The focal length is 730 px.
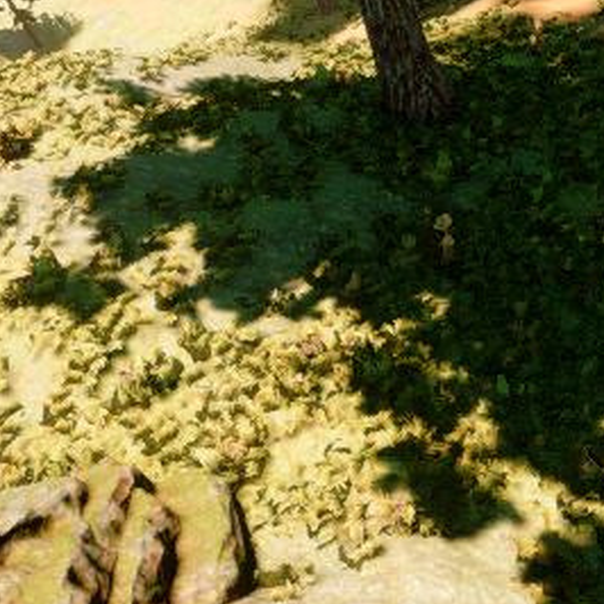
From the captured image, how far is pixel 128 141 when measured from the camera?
1264 cm

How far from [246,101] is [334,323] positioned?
635 centimetres

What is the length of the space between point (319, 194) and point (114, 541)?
20.4 ft

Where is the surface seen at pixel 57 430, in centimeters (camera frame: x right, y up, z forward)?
(-267, -135, 834)

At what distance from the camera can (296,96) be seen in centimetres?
1409

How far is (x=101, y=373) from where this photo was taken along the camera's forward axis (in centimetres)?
874

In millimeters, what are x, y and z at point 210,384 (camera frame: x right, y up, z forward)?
(-1028, -885, 8474)

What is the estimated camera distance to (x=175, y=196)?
1120cm

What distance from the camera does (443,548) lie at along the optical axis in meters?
6.60

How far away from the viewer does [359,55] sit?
1674 cm

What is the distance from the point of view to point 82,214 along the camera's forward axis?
10.6m

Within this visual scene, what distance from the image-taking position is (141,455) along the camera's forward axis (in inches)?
317

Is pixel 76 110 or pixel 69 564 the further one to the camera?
pixel 76 110

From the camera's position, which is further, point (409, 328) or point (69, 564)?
point (409, 328)

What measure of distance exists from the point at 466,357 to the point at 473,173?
4.07m

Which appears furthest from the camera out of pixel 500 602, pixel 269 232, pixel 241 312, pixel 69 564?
pixel 269 232

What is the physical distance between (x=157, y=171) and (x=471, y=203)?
4.95 m

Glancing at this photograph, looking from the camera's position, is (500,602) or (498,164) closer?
(500,602)

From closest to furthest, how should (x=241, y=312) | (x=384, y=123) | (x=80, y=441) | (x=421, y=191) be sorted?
(x=80, y=441), (x=241, y=312), (x=421, y=191), (x=384, y=123)

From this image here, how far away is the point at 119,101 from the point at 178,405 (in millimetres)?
7582

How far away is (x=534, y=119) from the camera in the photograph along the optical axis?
39.8ft

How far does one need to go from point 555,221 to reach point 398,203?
2.29 m

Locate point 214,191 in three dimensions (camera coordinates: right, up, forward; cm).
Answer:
(-129, 170, 1080)
